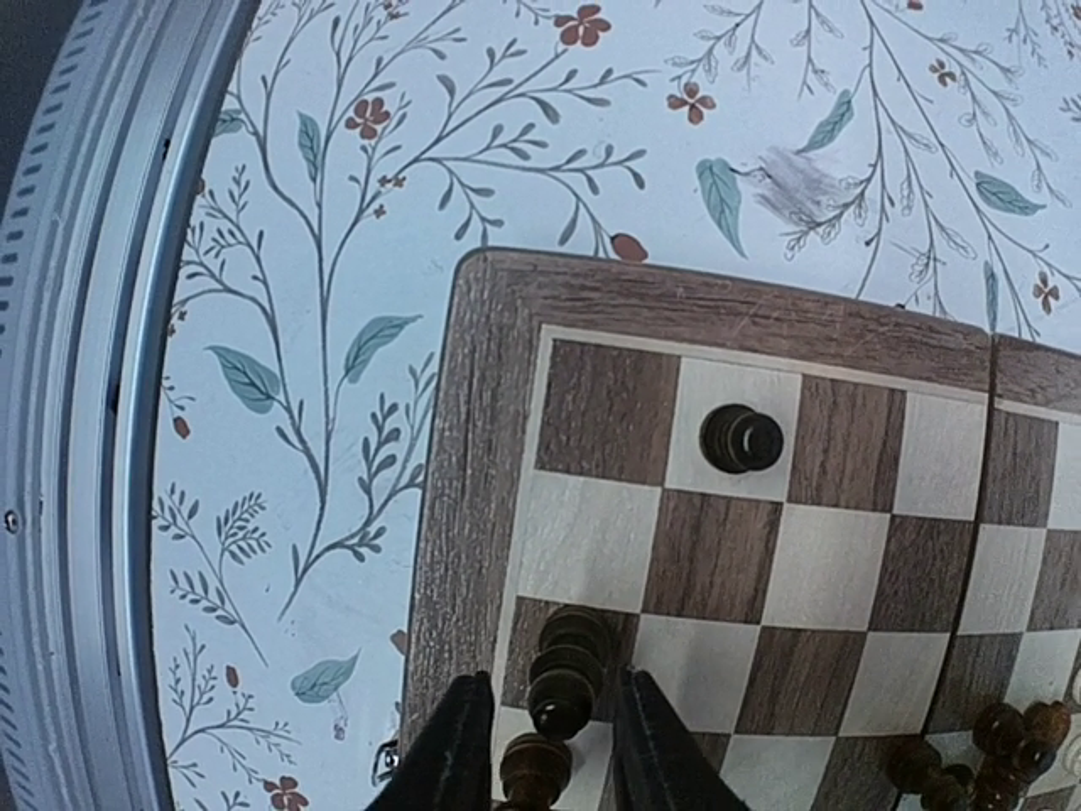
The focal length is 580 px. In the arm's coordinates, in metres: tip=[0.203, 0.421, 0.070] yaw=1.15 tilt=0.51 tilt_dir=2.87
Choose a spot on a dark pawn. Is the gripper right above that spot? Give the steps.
Dark pawn: at (568, 668)
Spot straight below the gripper: (551, 696)
Offset right in the picture ≈ 0.002 m
Offset up in the picture ≈ 0.003 m
Picture right, in the arm's axes = (cos(yaw), sin(yaw)) = (cos(1.15), sin(1.15)) = (0.408, 0.913)
Picture up, in the arm's axes = (-sin(yaw), cos(yaw)) = (-0.913, 0.408)
Move = offset right × picture right + offset up × picture up = 0.002 × (0.408, 0.913) + 0.003 × (-0.913, 0.408) = (-0.002, 0.003) m
New position = tip + move = (0.203, 0.421) + (-0.002, 0.003) = (0.201, 0.424) m
Distance to move = √((-0.002)² + 0.003²) = 0.004 m
Lined up (within 0.02 m)? 0.004 < 0.02, so yes
